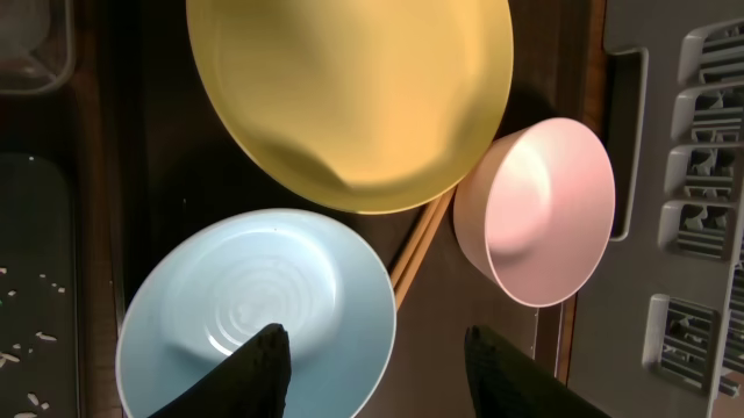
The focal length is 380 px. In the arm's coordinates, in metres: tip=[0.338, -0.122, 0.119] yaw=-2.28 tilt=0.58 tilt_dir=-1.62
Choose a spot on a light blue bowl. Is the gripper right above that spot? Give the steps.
Light blue bowl: at (277, 266)
Spot straight below the gripper: (269, 249)
Gap right in the picture ≈ 0.004 m
Gap up in the picture ≈ -0.010 m
Picture right, in the arm's axes = (cos(yaw), sin(yaw)) = (cos(-2.28), sin(-2.28)) = (-0.651, -0.759)
Picture up, in the arm's axes = (-sin(yaw), cos(yaw)) = (0.759, -0.651)
Move = gap right · picture right + gap up · picture up = 0.004 · (-0.651, -0.759) + (-0.010) · (0.759, -0.651) = (-0.010, 0.003) m
Target = tip + move = (0.338, -0.122) + (-0.010, 0.003) = (0.328, -0.119) m
Distance to move = √((-0.010)² + 0.003²) = 0.010 m
Lined up (within 0.02 m)? 0.010 < 0.02, so yes
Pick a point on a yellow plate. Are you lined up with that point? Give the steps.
Yellow plate: at (357, 85)
Spot straight below the gripper: (269, 249)
Gap right in the picture ≈ 0.050 m
Gap up in the picture ≈ 0.090 m
Picture right, in the arm's axes = (cos(yaw), sin(yaw)) = (cos(-2.28), sin(-2.28)) = (-0.651, -0.759)
Picture up, in the arm's axes = (-sin(yaw), cos(yaw)) = (0.759, -0.651)
Move = gap right · picture right + gap up · picture up = 0.050 · (-0.651, -0.759) + 0.090 · (0.759, -0.651) = (0.036, -0.097) m
Target = tip + move = (0.338, -0.122) + (0.036, -0.097) = (0.374, -0.219) m
Distance to move = √(0.036² + (-0.097)²) = 0.103 m
Lined up (within 0.02 m)? 0.103 ≥ 0.02, so no
